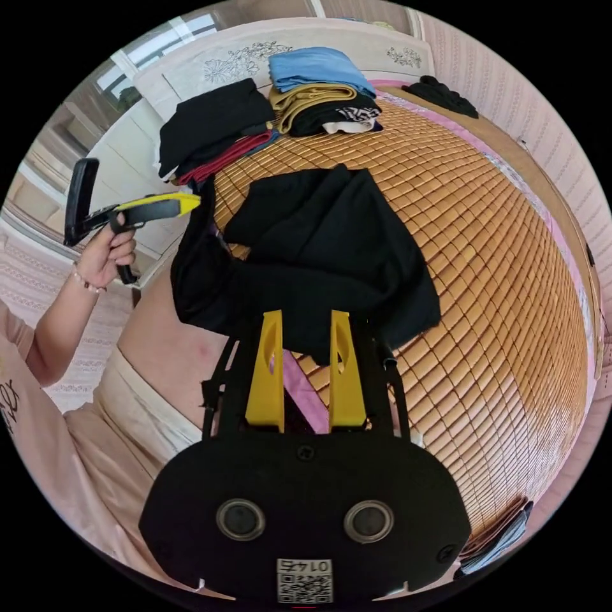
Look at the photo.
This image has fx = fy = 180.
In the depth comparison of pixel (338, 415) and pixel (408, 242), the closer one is pixel (338, 415).
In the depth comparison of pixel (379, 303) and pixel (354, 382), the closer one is pixel (354, 382).
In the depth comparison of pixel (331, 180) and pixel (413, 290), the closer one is pixel (413, 290).
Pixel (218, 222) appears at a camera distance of 31 centimeters.
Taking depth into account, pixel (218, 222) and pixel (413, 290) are 37 centimeters apart.
